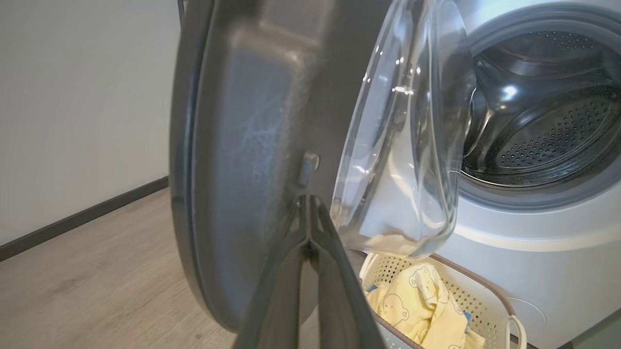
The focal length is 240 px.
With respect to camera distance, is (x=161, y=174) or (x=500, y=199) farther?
(x=161, y=174)

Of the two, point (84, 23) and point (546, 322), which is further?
point (84, 23)

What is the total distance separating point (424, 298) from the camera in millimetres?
482

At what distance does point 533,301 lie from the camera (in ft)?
1.532

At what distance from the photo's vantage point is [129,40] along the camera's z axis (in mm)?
697

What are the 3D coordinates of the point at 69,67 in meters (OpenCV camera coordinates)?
(-0.649, -0.280, 0.617)

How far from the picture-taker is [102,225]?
0.771 m

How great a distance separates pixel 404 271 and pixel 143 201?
2.995 feet

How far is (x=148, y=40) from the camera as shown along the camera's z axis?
73.9cm

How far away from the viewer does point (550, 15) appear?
301 millimetres

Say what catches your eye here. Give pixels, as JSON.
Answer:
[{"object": "small lug", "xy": [308, 167]}]

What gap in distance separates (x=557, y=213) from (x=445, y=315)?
0.279 meters

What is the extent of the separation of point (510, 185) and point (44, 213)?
122.0cm

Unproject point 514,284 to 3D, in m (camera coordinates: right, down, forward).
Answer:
(0.434, 0.241, 0.478)

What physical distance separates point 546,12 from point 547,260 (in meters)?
0.424

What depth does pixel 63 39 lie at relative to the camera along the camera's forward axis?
23.23 inches

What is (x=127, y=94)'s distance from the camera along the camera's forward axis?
74.5 centimetres

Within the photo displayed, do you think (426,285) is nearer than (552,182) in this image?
No
